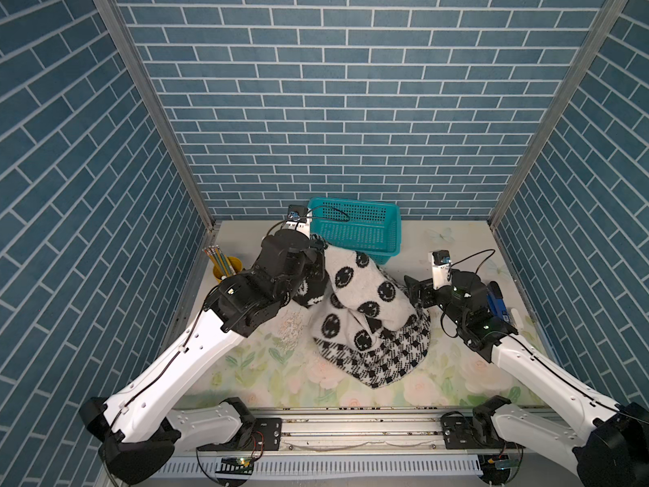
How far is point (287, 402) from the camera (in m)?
0.803
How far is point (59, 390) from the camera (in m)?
0.595
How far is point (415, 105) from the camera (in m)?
0.905
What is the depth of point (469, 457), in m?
0.725
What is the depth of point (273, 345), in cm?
90.2
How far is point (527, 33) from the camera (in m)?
0.768
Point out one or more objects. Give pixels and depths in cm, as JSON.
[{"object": "green circuit board", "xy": [501, 464], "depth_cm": 71.7}]
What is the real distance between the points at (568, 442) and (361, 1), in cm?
98.6
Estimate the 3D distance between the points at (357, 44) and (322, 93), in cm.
15.8
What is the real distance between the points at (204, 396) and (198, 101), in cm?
84.2
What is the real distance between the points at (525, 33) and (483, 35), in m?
0.109
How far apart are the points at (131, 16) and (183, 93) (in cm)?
18.8
